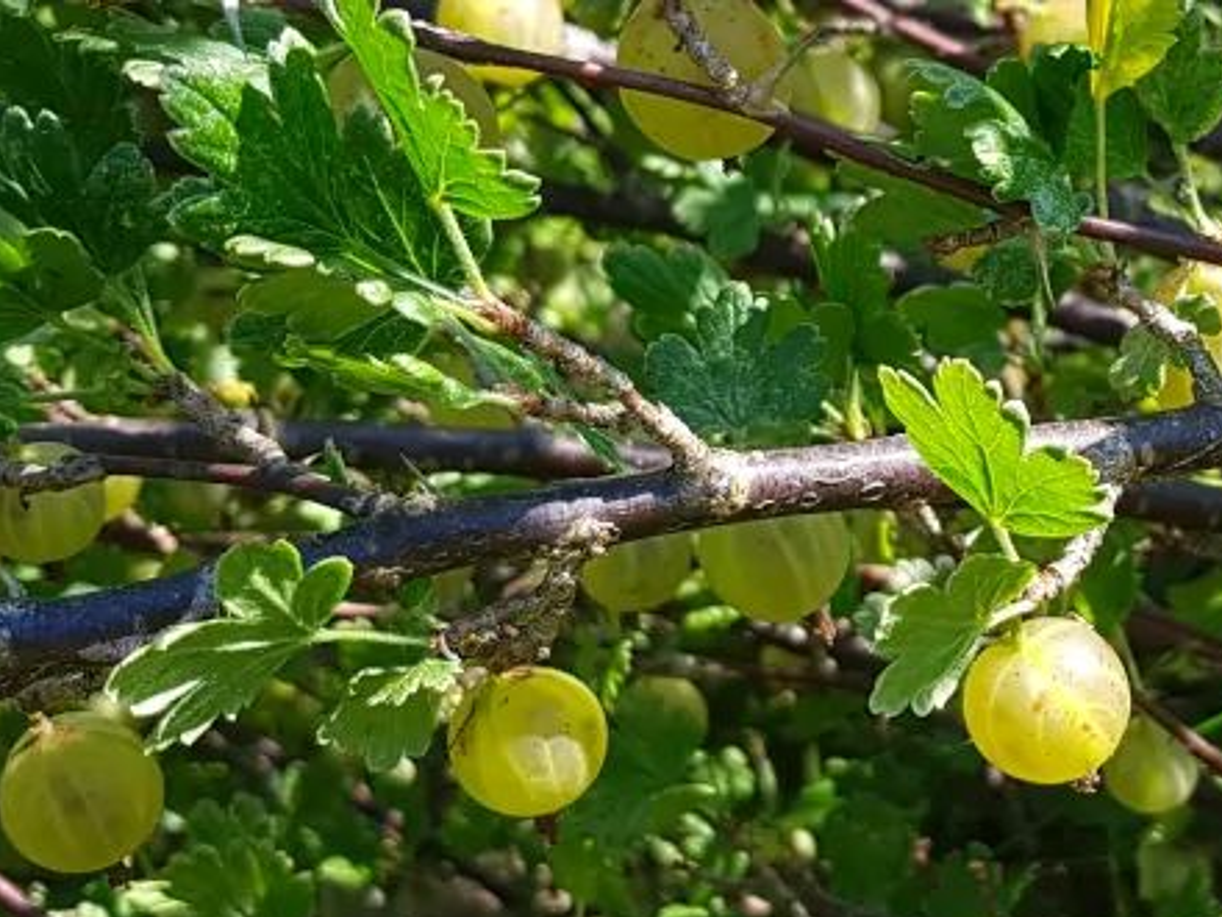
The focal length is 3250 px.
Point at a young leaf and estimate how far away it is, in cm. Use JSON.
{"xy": [298, 173], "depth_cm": 27.1}
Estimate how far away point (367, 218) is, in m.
0.28
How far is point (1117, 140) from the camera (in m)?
0.31
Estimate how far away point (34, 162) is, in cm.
29.8
